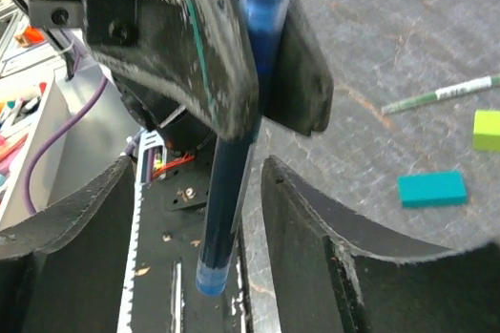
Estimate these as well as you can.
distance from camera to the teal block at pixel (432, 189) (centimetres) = 34.4
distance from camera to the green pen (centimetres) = 39.2
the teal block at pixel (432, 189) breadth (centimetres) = 2.7
